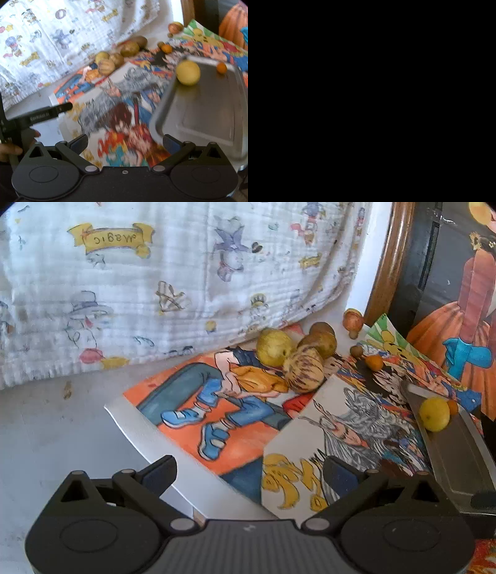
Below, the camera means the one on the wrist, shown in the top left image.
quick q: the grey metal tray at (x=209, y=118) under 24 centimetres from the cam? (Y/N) Y
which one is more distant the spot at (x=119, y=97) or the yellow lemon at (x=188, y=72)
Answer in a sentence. That's the spot at (x=119, y=97).
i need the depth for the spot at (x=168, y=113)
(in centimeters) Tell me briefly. About 21 centimetres.
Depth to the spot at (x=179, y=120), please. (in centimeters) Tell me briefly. 19 centimetres or so.
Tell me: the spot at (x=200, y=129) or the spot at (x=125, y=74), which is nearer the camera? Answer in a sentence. I'd say the spot at (x=200, y=129).
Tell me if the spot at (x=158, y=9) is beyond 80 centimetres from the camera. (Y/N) N
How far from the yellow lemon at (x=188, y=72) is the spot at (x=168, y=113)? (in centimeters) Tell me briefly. Roughly 10 centimetres.
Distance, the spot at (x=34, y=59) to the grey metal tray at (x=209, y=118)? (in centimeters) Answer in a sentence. They're about 48 centimetres apart.
